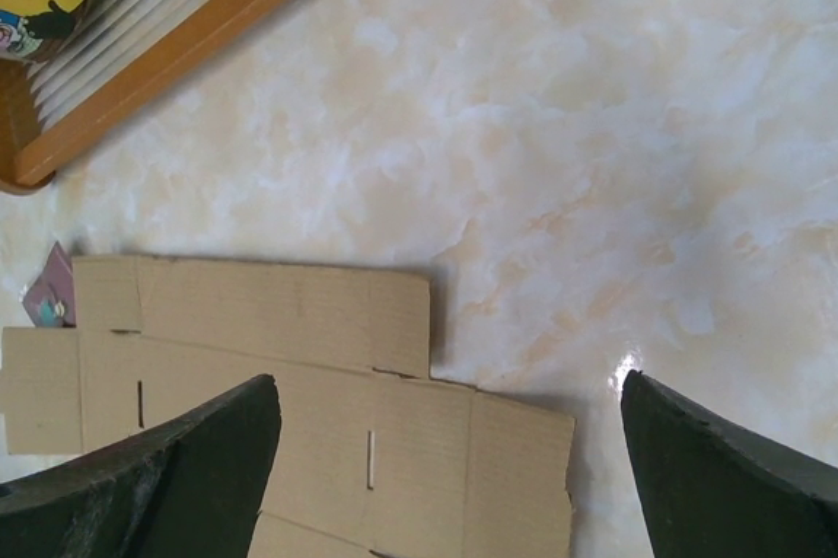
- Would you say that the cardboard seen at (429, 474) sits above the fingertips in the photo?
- no
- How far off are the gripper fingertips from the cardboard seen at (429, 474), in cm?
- approx 13.2 centimetres
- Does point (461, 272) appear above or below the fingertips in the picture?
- above
